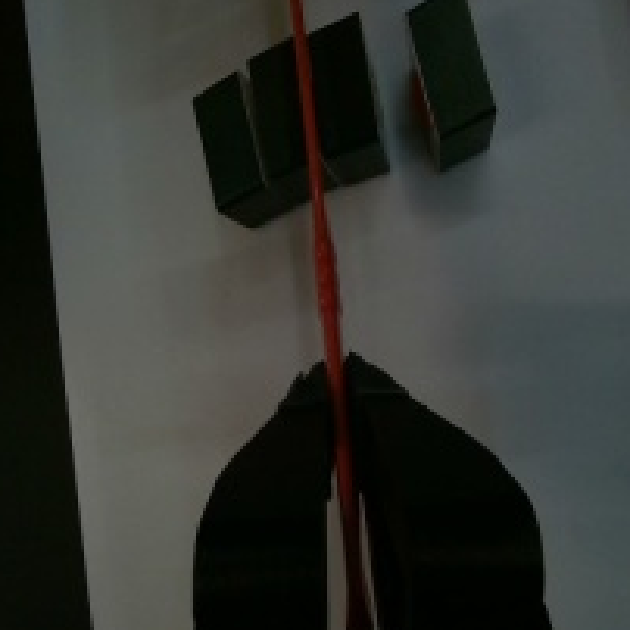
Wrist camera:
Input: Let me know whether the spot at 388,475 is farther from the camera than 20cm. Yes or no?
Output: No.
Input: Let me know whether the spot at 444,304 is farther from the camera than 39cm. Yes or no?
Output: No.
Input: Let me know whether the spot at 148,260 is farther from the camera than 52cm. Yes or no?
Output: No.
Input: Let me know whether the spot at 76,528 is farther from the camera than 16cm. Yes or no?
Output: Yes.
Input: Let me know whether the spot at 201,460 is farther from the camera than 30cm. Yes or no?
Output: No.
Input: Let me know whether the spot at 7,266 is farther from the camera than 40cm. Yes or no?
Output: No.
